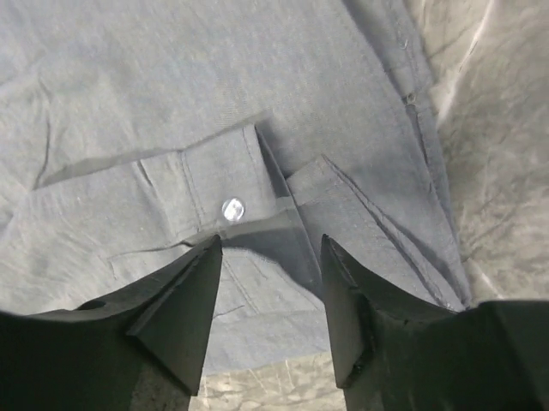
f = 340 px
Prompt: Give the 3D coordinates of the button relative to the camera origin, in meters, with the axis convention x forward, y right, z down.
Response: (0.200, -0.028, 0.002)

